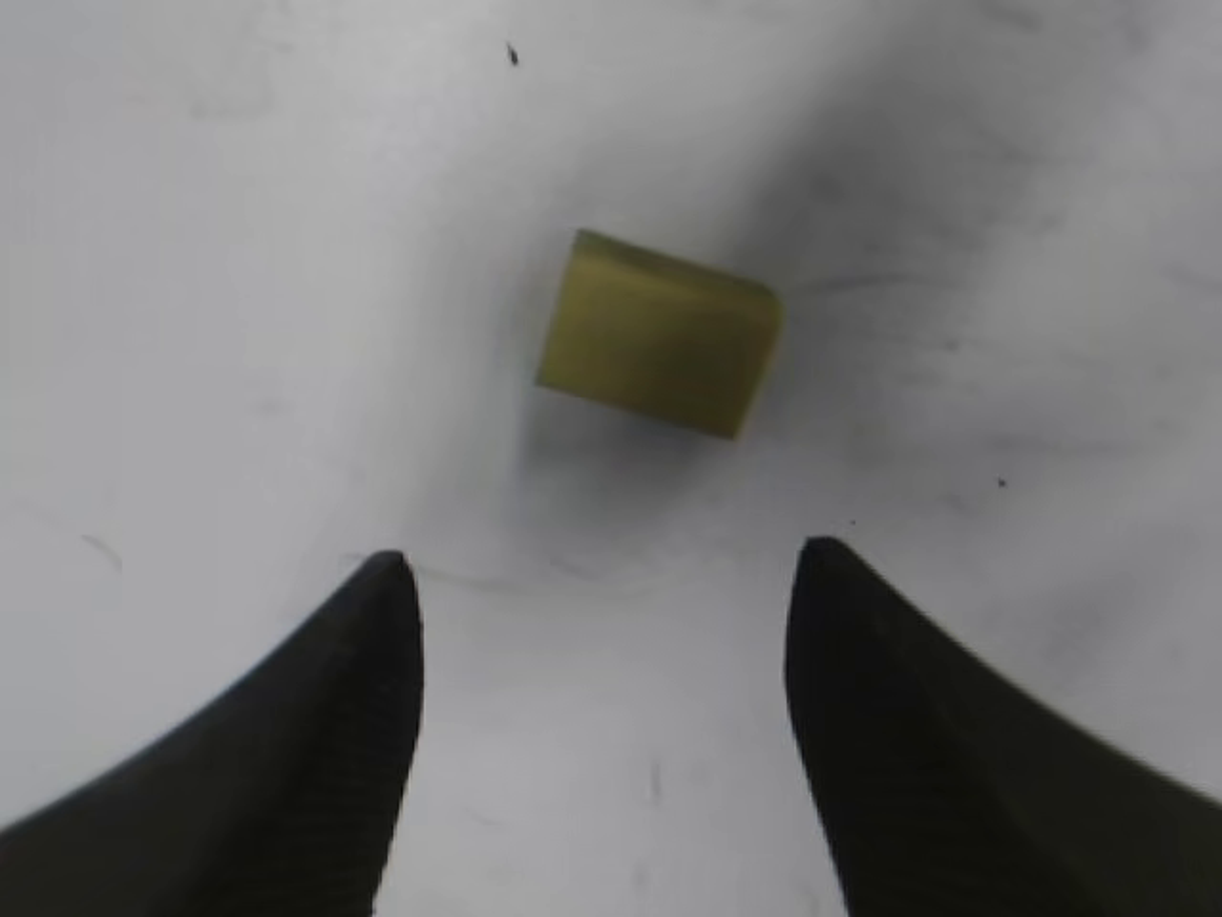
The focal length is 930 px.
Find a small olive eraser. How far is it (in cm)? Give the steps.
Location: (669, 339)
Edge pixels: (558, 306), (767, 366)
Apparent size = √((767 − 558)² + (366 − 306)²) = 217 px
Actual size ≈ 3.0 cm
Distance = focal length × actual size / apparent size = 930 × 3.0 / 217 = 12.9 cm
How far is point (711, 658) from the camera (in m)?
0.17
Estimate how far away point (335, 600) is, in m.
0.10
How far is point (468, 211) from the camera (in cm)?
13.6
